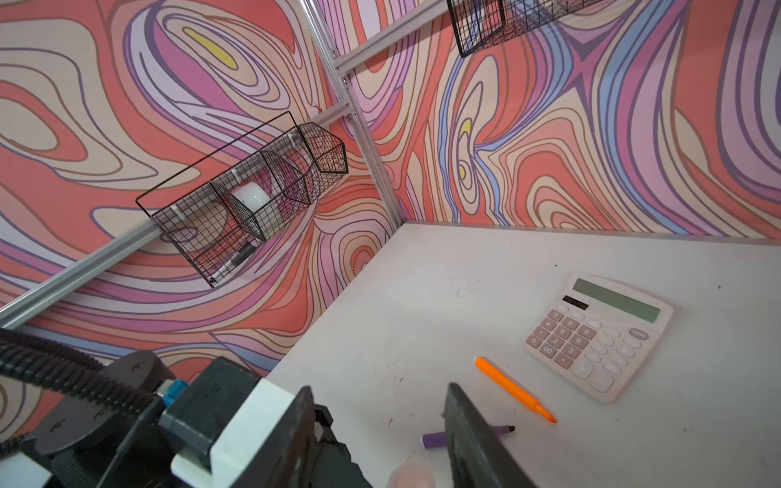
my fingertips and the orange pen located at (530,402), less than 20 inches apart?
Yes
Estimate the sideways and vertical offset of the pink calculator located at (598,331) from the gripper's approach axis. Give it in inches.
12.1 inches to the right; 7.0 inches down
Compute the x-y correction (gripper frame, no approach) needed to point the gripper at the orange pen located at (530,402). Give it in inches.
8.0 inches to the right; 9.5 inches down
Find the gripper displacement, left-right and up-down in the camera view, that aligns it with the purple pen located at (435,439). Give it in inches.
3.3 inches to the right; 11.8 inches down
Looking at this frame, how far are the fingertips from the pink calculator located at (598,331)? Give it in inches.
16.3 inches
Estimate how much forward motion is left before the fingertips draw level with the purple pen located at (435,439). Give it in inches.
6.1 inches
